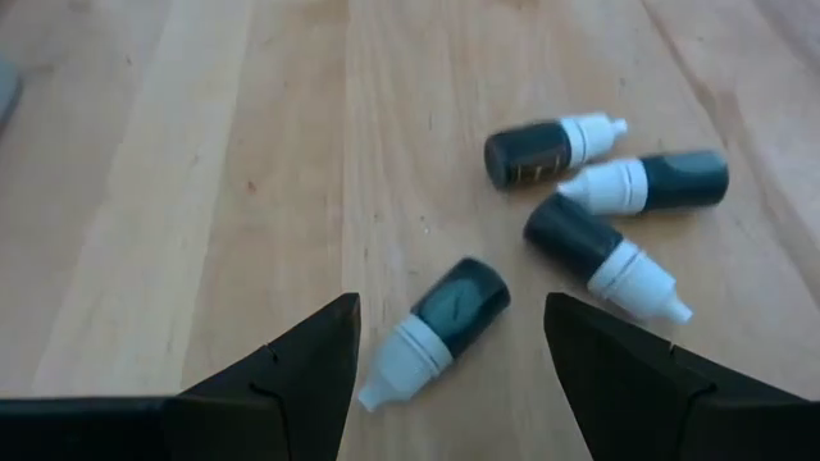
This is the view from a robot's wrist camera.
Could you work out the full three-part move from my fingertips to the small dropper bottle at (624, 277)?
Right 48mm, up 5mm, forward 7mm.
